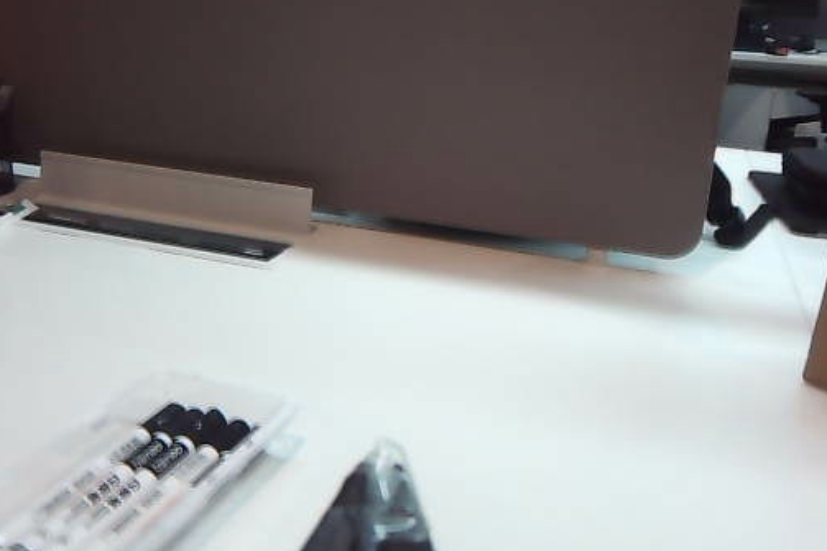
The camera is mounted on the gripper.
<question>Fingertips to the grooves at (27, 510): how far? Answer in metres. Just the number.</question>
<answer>0.375</answer>
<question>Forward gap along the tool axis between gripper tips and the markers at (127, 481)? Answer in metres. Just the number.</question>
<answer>0.199</answer>
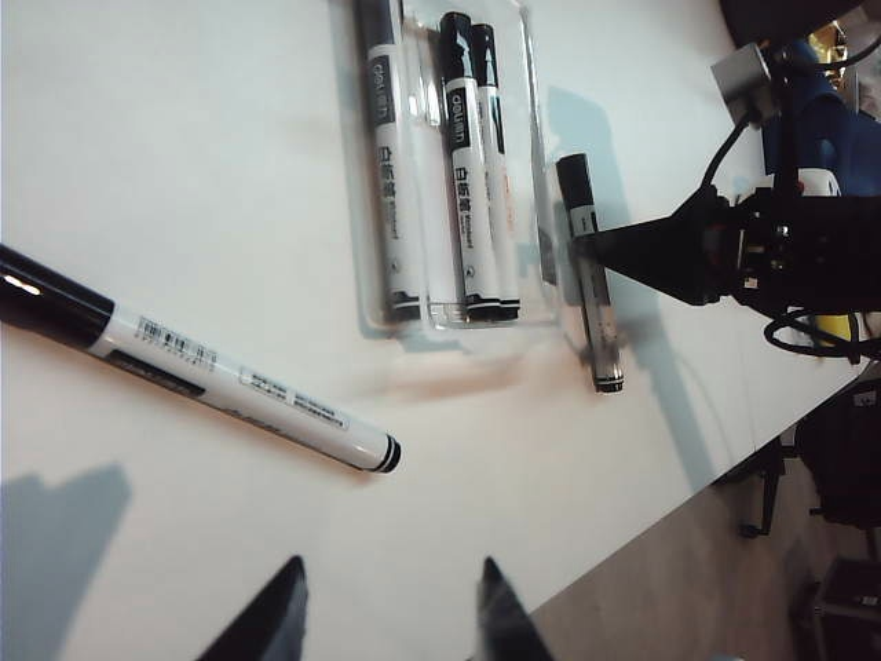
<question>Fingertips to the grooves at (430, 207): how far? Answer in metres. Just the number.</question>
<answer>0.189</answer>
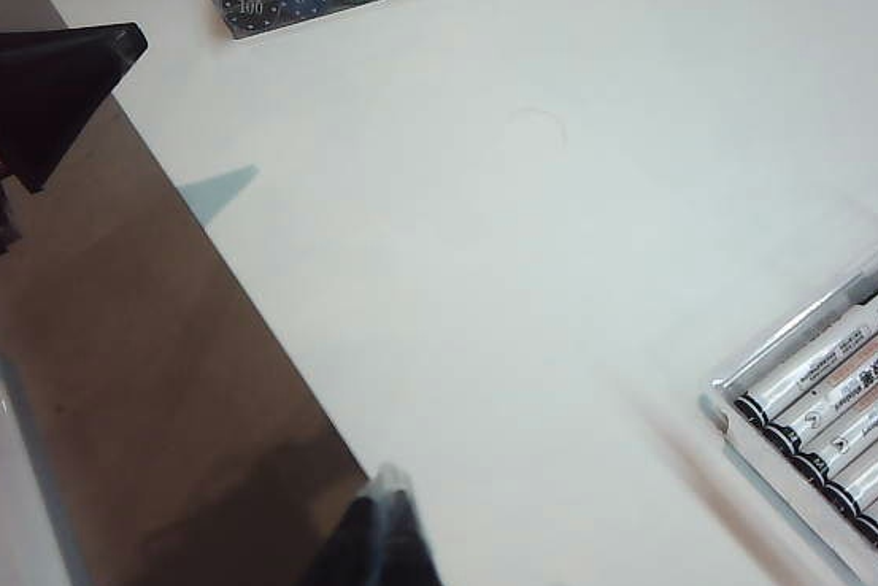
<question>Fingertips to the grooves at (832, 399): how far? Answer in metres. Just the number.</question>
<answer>0.282</answer>
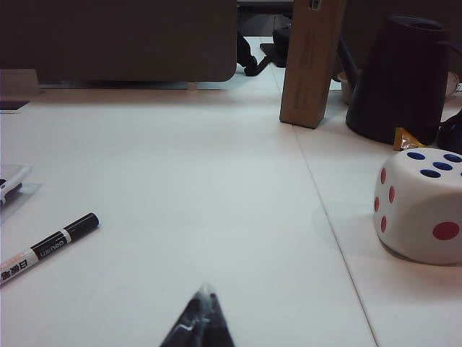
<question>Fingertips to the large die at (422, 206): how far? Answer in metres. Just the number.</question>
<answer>0.246</answer>
